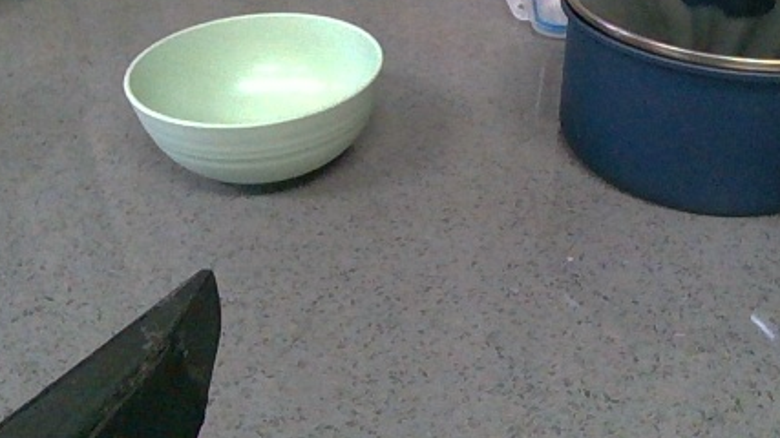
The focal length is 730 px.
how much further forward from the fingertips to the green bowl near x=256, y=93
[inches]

12.8in

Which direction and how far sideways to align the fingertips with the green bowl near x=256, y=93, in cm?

left: 12.6cm

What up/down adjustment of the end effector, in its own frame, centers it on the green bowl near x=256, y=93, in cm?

down: 13.8cm

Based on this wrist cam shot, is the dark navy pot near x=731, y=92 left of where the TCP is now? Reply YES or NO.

NO

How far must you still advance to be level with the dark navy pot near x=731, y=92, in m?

0.217m

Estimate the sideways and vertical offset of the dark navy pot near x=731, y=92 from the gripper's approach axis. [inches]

right: 4.8in, down: 3.2in

